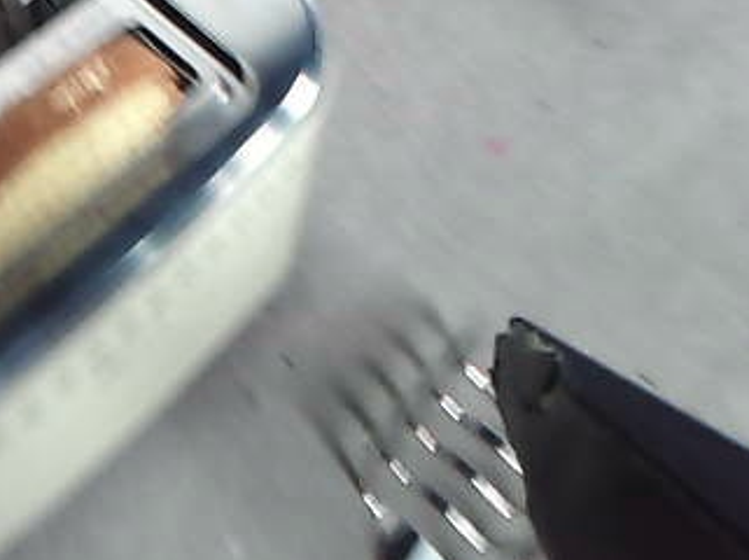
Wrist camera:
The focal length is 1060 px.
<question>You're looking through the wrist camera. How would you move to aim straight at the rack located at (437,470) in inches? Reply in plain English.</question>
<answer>To face the rack located at (437,470) head-on, the hand should translate 3.6 in to the right and 9.0 in down.</answer>
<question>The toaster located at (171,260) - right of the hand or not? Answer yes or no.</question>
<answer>no</answer>
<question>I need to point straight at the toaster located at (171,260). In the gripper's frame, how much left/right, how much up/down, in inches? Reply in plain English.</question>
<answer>To center the toaster located at (171,260) on the tool axis, the gripper moves 0.8 in to the left and 3.2 in down.</answer>
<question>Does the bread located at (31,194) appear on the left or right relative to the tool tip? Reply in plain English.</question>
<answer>To reach the bread located at (31,194), the hand has to go left.</answer>
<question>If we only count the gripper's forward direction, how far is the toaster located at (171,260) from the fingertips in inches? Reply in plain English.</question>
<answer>The fingertips would come level with the toaster located at (171,260) after a forward move of 7.4 in.</answer>
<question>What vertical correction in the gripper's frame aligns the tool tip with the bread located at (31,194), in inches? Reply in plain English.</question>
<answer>In the gripper frame, the vertical correction needed to align with the bread located at (31,194) is 1.9 in down.</answer>
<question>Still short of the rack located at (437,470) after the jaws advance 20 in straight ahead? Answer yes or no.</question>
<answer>no</answer>
